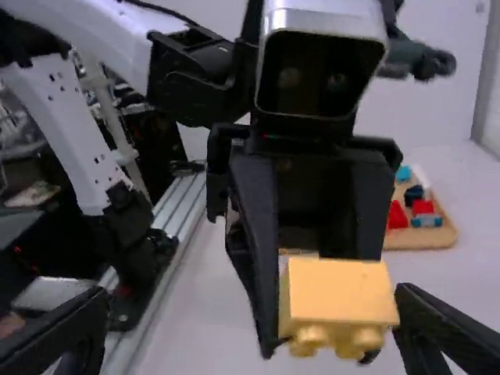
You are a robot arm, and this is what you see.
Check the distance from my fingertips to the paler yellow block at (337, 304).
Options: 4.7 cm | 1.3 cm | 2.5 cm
2.5 cm
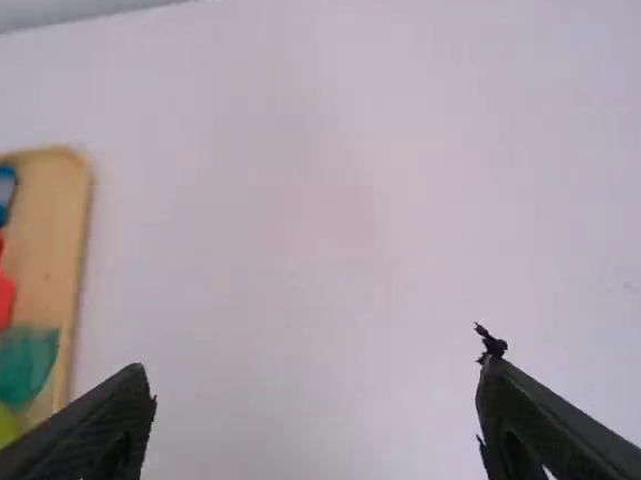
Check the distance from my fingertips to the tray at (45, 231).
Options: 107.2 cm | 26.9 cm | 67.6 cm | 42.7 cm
26.9 cm
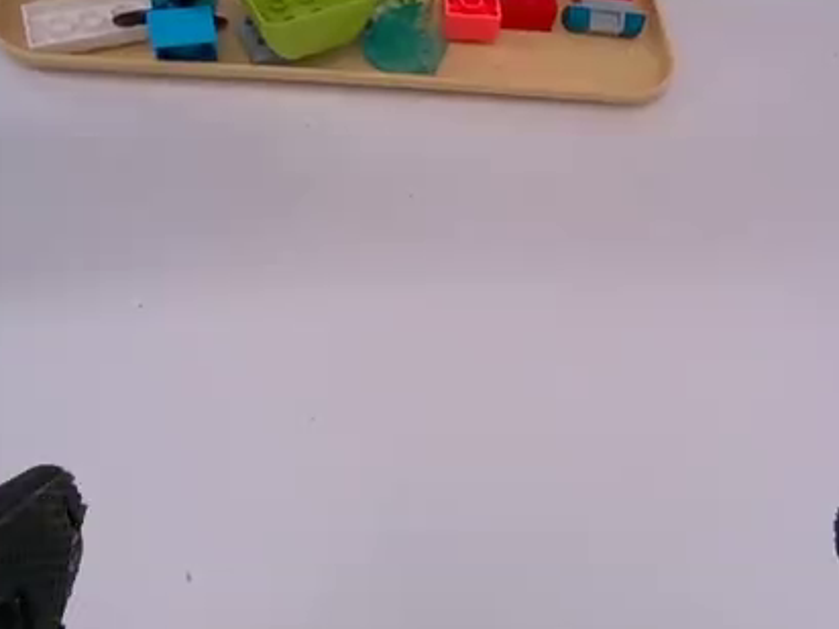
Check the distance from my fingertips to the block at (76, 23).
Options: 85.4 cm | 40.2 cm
40.2 cm
